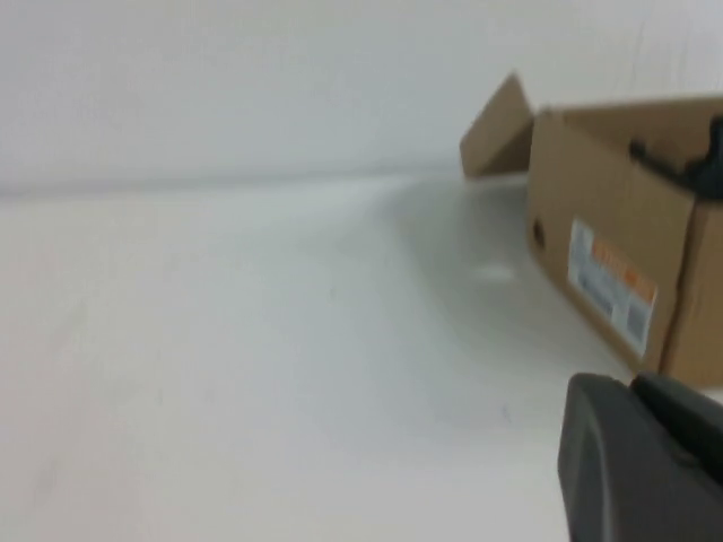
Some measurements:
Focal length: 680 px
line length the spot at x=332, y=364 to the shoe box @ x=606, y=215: 192 millimetres
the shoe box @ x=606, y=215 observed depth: 420 millimetres
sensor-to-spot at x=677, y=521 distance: 70 millimetres
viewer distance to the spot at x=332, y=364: 436 millimetres
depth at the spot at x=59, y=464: 360 millimetres
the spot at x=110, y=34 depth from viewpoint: 675 millimetres
